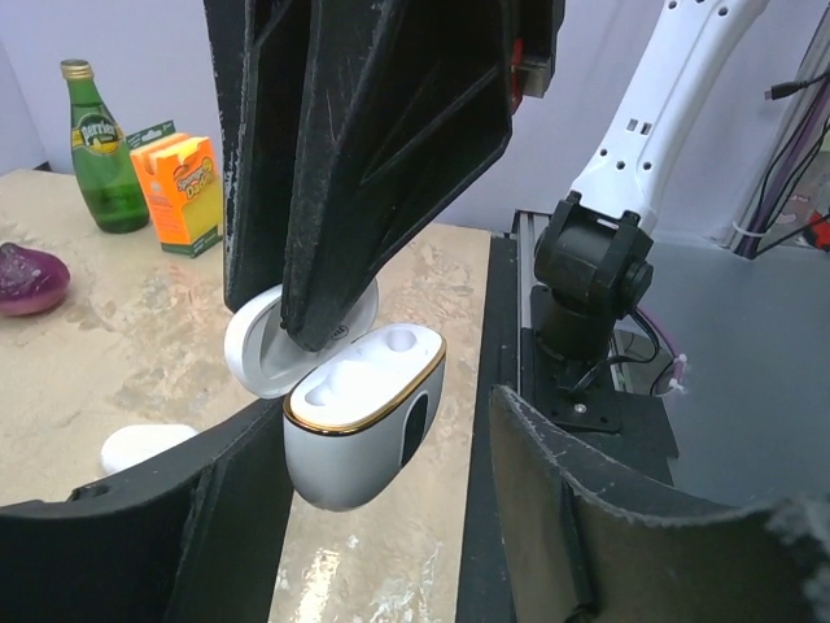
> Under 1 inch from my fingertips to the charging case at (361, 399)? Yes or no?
No
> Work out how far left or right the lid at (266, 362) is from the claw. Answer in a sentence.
For the fingers to line up with the lid at (266, 362), the hand should shift 1.0 inches left.
